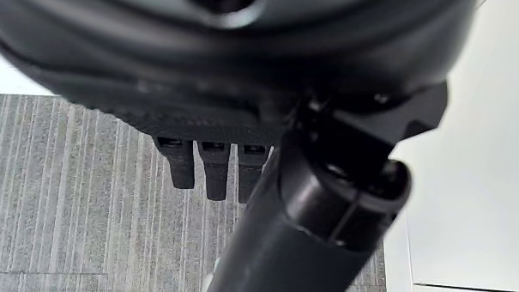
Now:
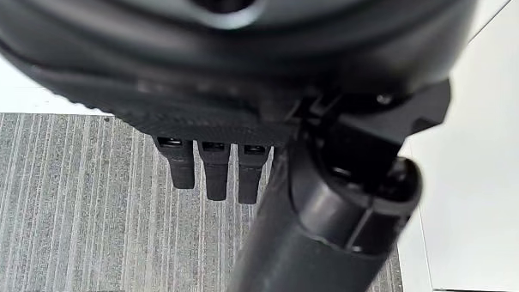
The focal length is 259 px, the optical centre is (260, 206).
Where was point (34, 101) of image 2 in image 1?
[17, 82]
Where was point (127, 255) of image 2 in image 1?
[110, 239]
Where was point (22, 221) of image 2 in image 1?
[8, 202]
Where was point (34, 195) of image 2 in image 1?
[20, 177]
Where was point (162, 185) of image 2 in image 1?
[147, 170]
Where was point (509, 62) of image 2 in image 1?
[498, 49]
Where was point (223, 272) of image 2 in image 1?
[206, 259]
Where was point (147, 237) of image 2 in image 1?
[130, 222]
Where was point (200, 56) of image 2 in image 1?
on the gripper
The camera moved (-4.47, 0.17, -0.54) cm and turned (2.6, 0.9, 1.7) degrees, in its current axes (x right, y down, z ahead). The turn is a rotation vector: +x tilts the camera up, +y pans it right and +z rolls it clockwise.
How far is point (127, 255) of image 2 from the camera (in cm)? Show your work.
Match in image 1: (110, 239)
Lens distortion: small
Corrected for the turn = (110, 239) rotated by (-2.6, -0.9, -1.7) degrees = (105, 256)
Parallax in x = 105 - 127 = -22 px
Pixels from centre = 105 - 260 = -155 px
Depth = (focal length × move right - pixels from centre × move ahead) / parallax = (259 × (-4.47) - (-155) × (-0.54)) / (-22) = (-1157.73 - 83.7) / (-22) = -1241.43 / (-22) = 56.4 cm
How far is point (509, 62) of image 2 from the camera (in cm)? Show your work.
Match in image 1: (498, 49)
Lens distortion: small
Corrected for the turn = (498, 49) rotated by (-2.6, -0.9, -1.7) degrees = (480, 60)
Parallax in x = 480 - 509 = -29 px
Pixels from centre = 480 - 260 = 220 px
Depth = (focal length × move right - pixels from centre × move ahead) / parallax = (259 × (-4.47) - 220 × (-0.54)) / (-29) = (-1157.73 - (-118.8)) / (-29) = -1038.93 / (-29) = 35.8 cm
